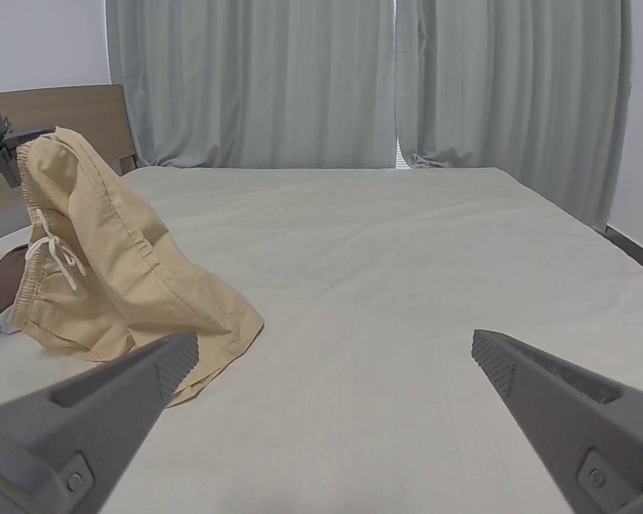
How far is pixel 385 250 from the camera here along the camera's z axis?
28.04 inches

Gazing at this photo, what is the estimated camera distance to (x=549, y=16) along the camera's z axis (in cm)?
86.1

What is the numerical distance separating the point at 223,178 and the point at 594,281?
137.3cm

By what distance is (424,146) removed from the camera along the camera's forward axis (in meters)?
1.35

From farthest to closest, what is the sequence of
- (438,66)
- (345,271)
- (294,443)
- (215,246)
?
(438,66)
(215,246)
(345,271)
(294,443)

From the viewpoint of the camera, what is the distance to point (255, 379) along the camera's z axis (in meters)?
0.42

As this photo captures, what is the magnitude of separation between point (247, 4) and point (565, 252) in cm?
157.9

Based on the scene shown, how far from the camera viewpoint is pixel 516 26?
0.94 metres

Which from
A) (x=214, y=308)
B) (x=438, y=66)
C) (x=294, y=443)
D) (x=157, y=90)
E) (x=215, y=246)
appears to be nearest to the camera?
(x=294, y=443)

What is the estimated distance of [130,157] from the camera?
1.43 m

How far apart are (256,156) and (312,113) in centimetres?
36.8

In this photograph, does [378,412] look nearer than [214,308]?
Yes

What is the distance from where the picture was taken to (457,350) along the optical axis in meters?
0.43

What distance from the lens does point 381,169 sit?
137.1 cm

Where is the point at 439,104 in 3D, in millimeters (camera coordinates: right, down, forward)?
(554, -685, 1186)

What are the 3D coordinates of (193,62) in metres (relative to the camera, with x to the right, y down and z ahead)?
(-0.658, -0.926, 1.197)

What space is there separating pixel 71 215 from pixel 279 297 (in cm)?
37.3

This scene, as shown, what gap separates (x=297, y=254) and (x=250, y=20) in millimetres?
1156

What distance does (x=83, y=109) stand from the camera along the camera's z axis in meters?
1.04

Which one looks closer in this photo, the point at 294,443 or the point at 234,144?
the point at 294,443

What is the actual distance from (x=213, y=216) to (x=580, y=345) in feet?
3.15

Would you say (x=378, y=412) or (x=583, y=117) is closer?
(x=378, y=412)

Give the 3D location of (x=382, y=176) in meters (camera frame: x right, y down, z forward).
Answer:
(0.270, -0.347, 1.256)
